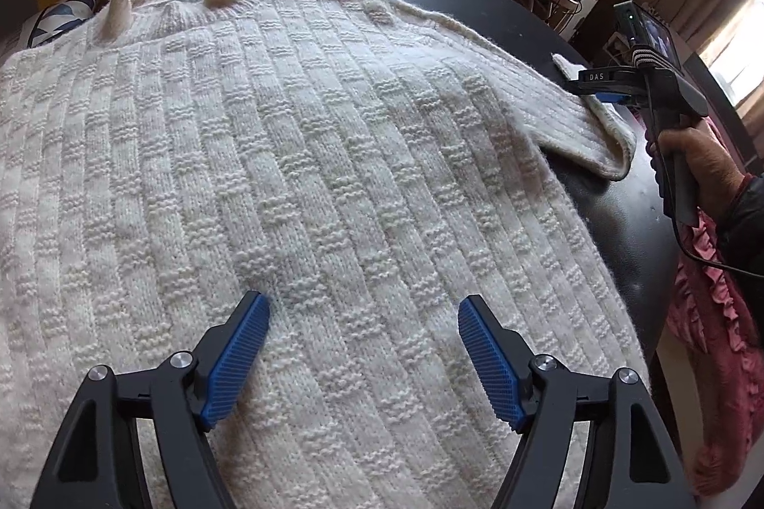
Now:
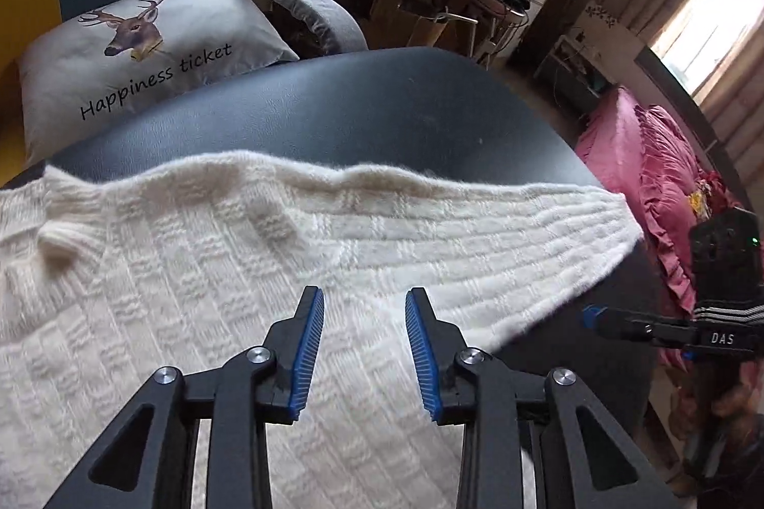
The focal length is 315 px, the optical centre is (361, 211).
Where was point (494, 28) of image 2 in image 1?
[550, 13]
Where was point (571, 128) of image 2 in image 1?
hidden
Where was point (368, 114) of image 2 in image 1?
[437, 2]
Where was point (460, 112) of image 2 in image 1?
[504, 22]
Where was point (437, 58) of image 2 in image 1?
out of view
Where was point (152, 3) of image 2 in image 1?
out of view
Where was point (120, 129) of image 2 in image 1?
out of view
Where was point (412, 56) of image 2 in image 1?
out of view
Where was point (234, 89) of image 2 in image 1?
out of view
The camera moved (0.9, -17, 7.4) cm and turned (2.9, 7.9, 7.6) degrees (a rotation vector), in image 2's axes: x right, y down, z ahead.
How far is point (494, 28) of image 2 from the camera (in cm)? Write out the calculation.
Same point in image 1: (550, 13)
Lens distortion: too large to triangulate
Depth by eye ≈ 129.0 cm
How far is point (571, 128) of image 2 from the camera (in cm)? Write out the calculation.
Same point in image 1: hidden, so can't triangulate
Depth by eye ≈ 175.6 cm
